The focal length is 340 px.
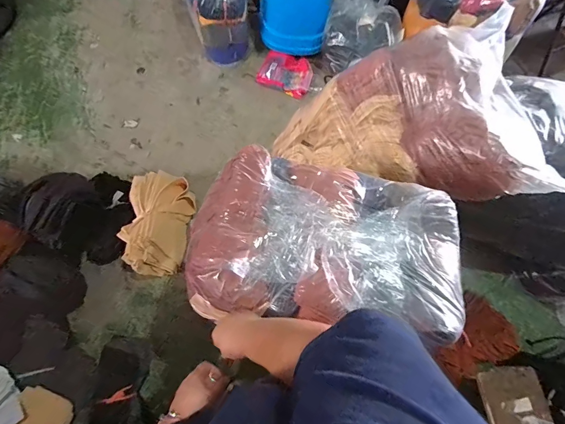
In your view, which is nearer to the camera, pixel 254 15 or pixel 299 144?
pixel 299 144

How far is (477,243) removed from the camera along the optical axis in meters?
1.397

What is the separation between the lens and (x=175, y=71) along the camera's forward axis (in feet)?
5.885

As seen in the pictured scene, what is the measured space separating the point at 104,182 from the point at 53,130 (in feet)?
1.794

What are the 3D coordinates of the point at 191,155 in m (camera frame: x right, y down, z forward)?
(-0.437, -0.269, 1.617)

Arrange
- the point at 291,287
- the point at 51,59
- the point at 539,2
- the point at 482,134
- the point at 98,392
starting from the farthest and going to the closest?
the point at 51,59
the point at 539,2
the point at 98,392
the point at 482,134
the point at 291,287

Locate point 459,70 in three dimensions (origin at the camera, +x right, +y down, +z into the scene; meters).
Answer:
(0.479, -0.384, 0.913)

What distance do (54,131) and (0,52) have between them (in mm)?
653

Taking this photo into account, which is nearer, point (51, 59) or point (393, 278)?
point (393, 278)

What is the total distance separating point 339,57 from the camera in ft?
5.868

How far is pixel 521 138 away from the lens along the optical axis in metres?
0.914

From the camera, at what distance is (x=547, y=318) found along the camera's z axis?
140.7 cm

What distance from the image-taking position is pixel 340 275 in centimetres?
56.4

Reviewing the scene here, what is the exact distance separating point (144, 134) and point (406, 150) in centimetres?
125.6

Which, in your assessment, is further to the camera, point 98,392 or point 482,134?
point 98,392

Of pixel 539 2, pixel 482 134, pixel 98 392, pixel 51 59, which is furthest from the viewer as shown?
pixel 51 59

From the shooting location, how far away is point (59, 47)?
1.815 metres

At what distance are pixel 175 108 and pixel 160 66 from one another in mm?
328

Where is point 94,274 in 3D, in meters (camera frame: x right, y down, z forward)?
(-0.754, 0.251, 1.353)

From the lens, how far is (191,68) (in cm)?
175.6

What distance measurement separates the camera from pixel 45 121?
1.591 meters

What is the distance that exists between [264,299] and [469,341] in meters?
1.046

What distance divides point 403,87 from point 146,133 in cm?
122.0
